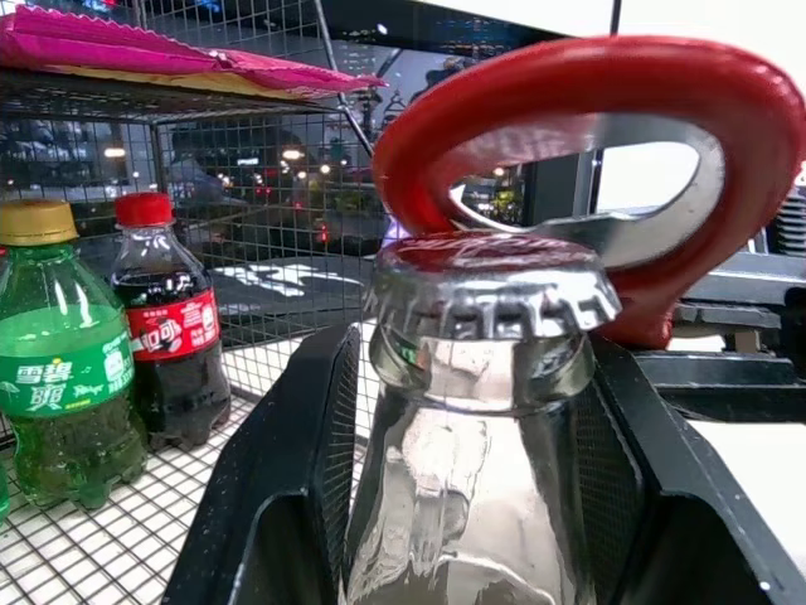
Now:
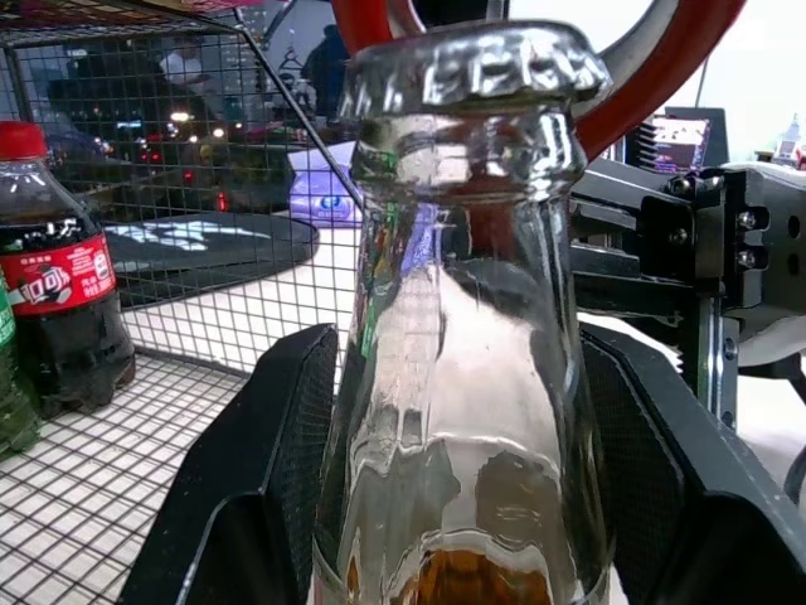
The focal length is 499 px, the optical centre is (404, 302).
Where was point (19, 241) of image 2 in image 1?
[144, 295]
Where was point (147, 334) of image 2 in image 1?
[244, 377]
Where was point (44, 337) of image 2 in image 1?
[157, 380]
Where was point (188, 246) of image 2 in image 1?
[284, 290]
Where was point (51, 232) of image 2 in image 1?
[169, 288]
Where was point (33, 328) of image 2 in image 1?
[148, 372]
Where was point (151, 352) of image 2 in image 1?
[246, 394]
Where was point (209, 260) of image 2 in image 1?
[302, 306]
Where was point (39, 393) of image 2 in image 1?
[148, 430]
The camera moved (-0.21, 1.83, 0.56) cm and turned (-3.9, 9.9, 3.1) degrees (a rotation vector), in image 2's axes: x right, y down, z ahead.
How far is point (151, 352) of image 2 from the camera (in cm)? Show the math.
Same point in image 1: (246, 394)
Lens distortion: small
With the camera's turn undone = (246, 394) rotated by (3.9, -9.9, -3.1) degrees = (152, 376)
Shift in y = 376 - 352 = 24 px
Pixels from centre = 376 - 302 = 74 px
Depth = (focal length * move down - pixels from centre * move ahead) / shift = (499 * 1.83 - 74 * 0.56) / 24 = (913.17 - 41.44) / 24 = 871.73 / 24 = 36.3 cm
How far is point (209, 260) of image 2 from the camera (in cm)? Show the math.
Same point in image 1: (302, 306)
Lens distortion: small
With the camera's turn undone = (302, 306) rotated by (3.9, -9.9, -3.1) degrees = (207, 279)
Shift in y = 279 - 260 = 19 px
Pixels from centre = 279 - 302 = -23 px
Depth = (focal length * move down - pixels from centre * move ahead) / shift = (499 * 1.83 - (-23) * 0.56) / 19 = (913.17 - (-12.88)) / 19 = 926.05 / 19 = 48.7 cm
